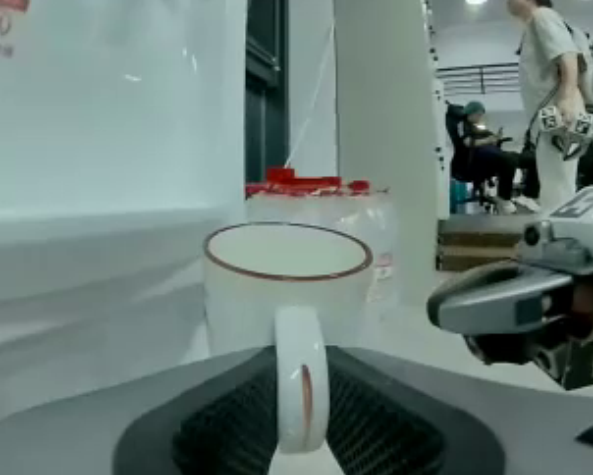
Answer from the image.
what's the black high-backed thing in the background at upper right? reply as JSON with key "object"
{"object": "chair"}
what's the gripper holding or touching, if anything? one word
Mug
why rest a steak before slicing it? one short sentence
Resting helps it keep more of its juices when you cut it.
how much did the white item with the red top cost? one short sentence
Can't tell its price from the photo.
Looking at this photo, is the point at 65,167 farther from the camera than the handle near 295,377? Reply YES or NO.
YES
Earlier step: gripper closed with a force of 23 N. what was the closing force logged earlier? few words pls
23 N
